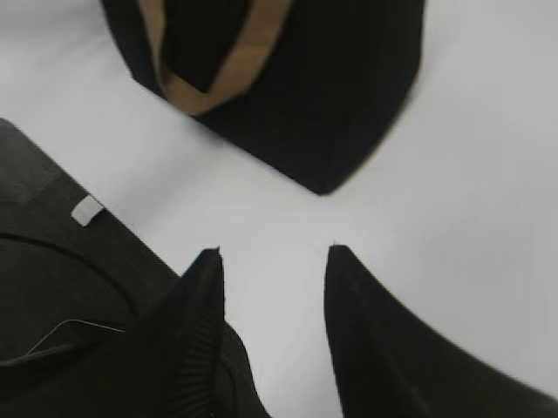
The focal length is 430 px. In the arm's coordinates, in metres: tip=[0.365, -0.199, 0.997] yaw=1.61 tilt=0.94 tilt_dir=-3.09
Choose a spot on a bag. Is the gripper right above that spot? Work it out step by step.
Bag: at (302, 82)
Going straight down, the gripper lands at: (278, 383)
Offset right in the picture ≈ 0.022 m
Offset up in the picture ≈ 0.190 m
Picture right, in the arm's axes = (cos(yaw), sin(yaw)) = (cos(1.61), sin(1.61)) = (-0.039, 0.999)
Picture up, in the arm's axes = (-sin(yaw), cos(yaw)) = (-0.999, -0.039)
Move = offset right × picture right + offset up × picture up = 0.022 × (-0.039, 0.999) + 0.190 × (-0.999, -0.039) = (-0.191, 0.015) m
New position = tip + move = (0.365, -0.199) + (-0.191, 0.015) = (0.174, -0.184) m
Distance to move = √((-0.191)² + 0.015²) = 0.192 m
Lined up (within 0.02 m)? 0.192 ≥ 0.02, so no
